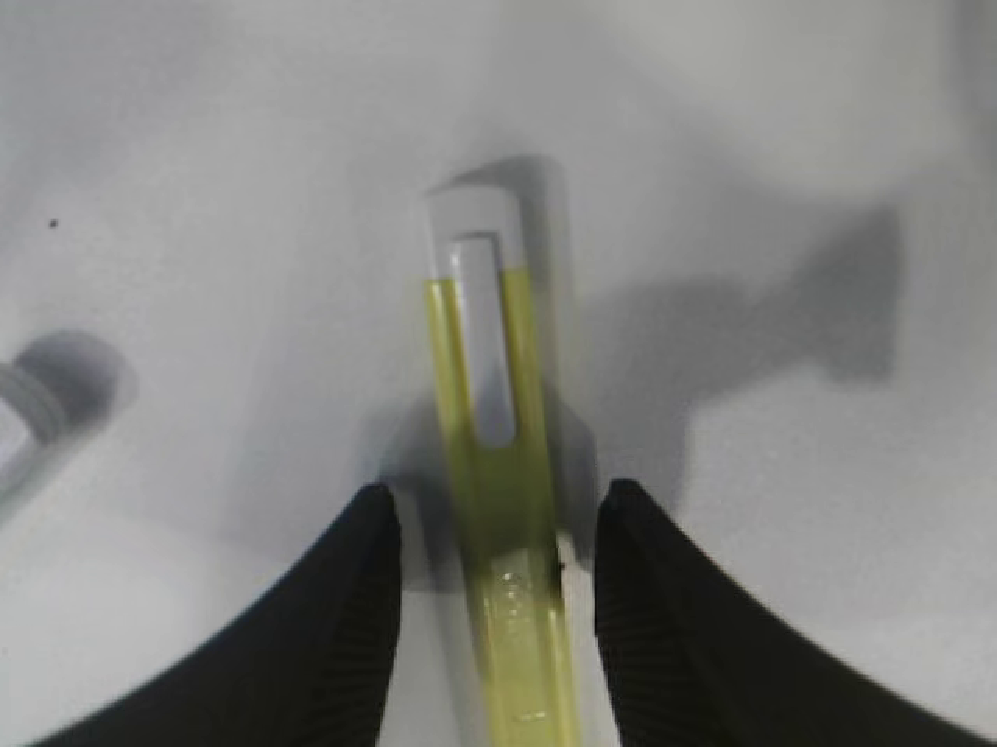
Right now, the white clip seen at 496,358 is 1 in from the gripper tips.
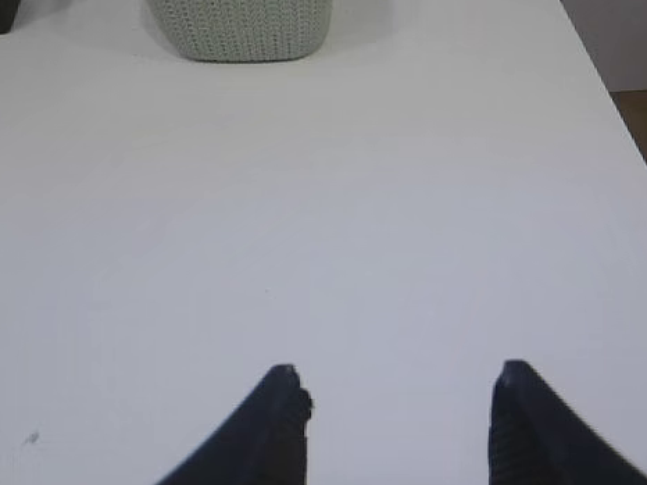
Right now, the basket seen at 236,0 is 17 in from the gripper tips.
